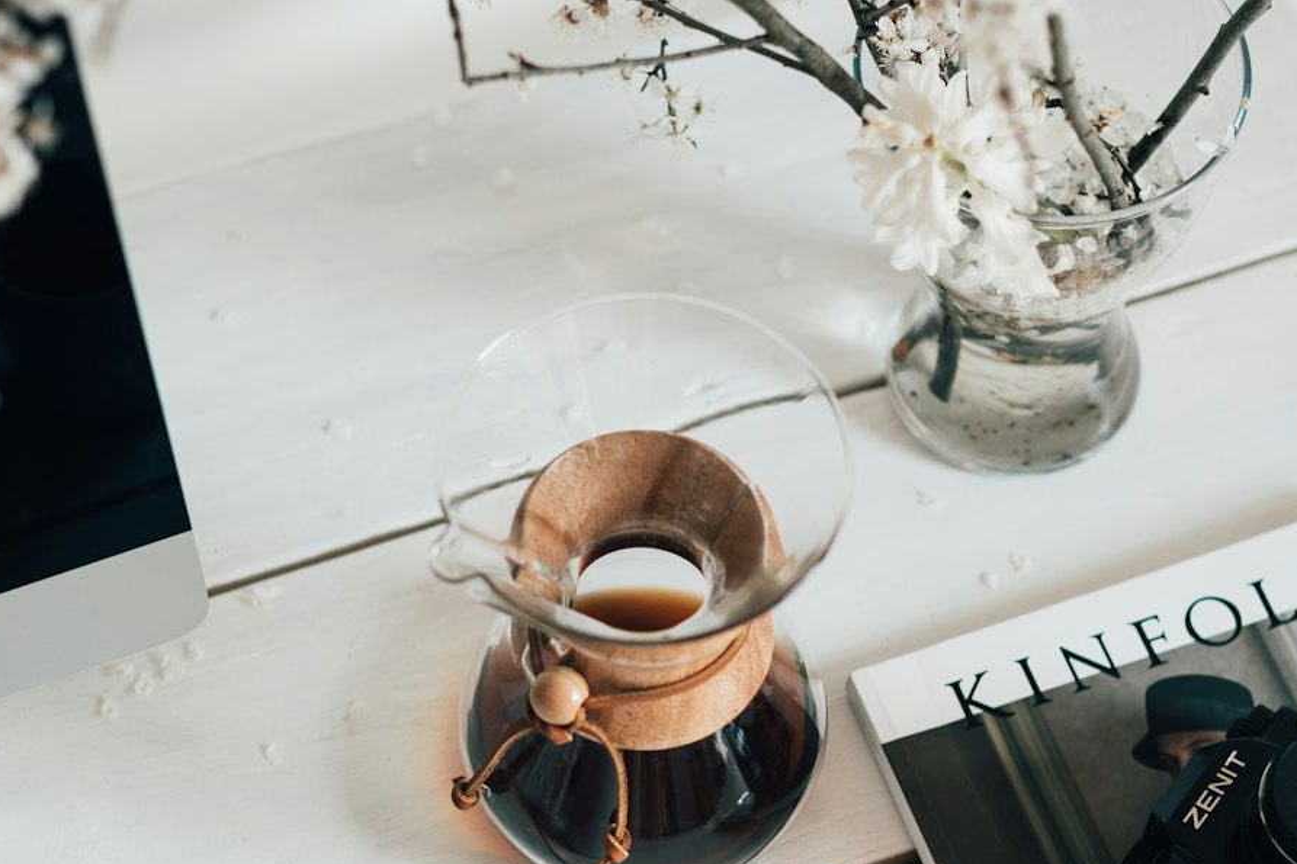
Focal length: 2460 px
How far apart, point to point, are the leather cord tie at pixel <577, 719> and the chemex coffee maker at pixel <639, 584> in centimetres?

about 7.4 cm

